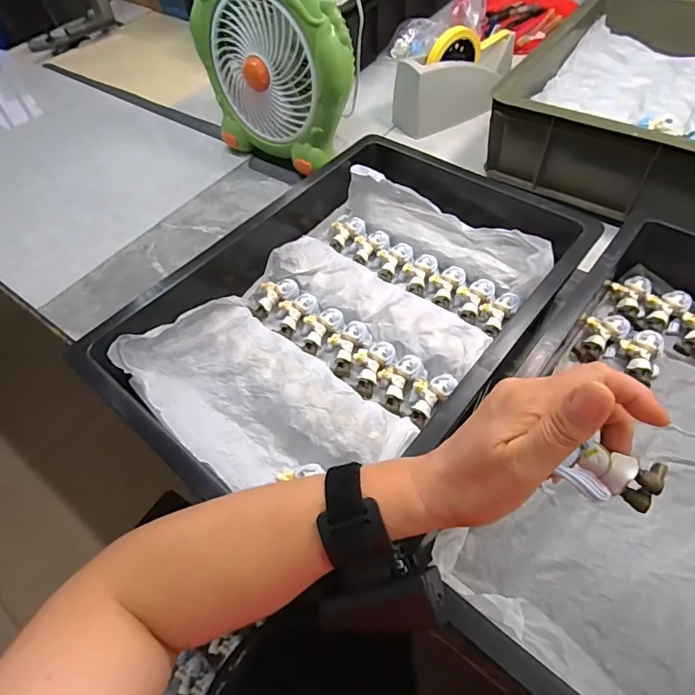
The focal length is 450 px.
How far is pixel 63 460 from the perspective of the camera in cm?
143.2

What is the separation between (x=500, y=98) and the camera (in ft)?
1.805

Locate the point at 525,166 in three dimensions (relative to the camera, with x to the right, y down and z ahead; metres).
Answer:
(0.235, -0.238, 0.595)

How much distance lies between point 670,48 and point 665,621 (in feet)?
2.655

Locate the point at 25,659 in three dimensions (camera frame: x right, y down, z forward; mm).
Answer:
(-152, 147, 213)

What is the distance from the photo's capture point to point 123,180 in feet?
2.329

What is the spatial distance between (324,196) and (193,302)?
0.784 ft

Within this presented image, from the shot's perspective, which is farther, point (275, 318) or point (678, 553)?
point (275, 318)

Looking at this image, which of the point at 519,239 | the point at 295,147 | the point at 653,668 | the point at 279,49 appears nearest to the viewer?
the point at 653,668

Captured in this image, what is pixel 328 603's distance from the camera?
0.866ft

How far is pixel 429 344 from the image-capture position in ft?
1.486

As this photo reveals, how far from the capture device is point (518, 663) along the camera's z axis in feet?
0.818

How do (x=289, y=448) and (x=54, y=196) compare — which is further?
(x=54, y=196)

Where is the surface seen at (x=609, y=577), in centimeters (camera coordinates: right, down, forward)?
(20.4, 17.9, 35.2)

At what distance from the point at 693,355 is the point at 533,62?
421 mm

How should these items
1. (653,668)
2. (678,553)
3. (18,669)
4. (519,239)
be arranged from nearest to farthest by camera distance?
(18,669), (653,668), (678,553), (519,239)

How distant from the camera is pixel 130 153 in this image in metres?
0.772

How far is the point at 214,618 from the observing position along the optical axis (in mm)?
244

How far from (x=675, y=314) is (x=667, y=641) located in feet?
1.006

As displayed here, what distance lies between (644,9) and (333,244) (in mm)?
627

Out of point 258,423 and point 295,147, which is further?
point 295,147

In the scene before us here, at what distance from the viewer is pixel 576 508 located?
1.255 ft

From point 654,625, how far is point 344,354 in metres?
0.325
